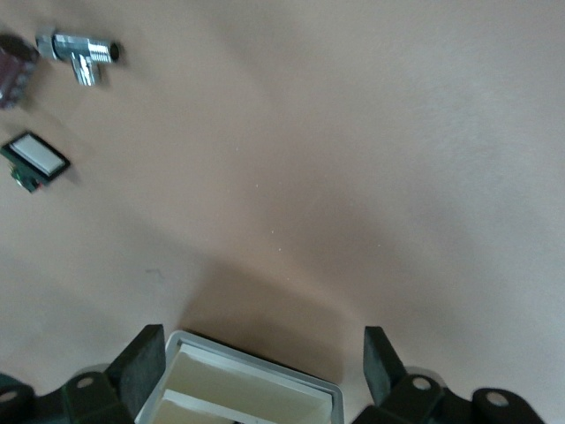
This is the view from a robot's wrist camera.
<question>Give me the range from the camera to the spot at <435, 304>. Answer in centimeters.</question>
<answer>About 41 centimeters</answer>
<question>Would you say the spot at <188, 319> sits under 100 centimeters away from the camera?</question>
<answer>Yes</answer>
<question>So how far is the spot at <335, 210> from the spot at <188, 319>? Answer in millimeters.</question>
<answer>About 282 millimeters</answer>
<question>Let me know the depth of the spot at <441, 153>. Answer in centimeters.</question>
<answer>About 30 centimeters</answer>
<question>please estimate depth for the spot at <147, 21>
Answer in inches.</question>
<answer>About 11 inches</answer>
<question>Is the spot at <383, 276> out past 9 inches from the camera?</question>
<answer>Yes</answer>
